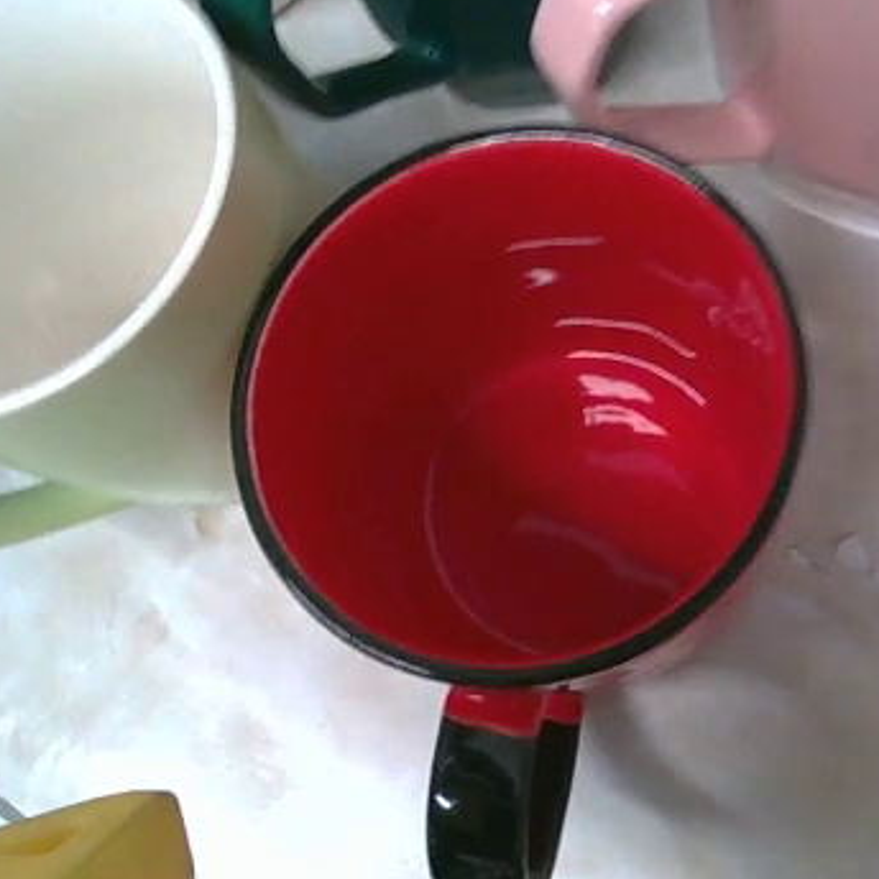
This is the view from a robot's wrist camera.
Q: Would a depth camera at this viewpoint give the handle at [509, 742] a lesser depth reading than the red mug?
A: Yes.
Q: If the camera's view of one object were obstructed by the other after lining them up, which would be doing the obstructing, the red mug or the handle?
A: The handle.
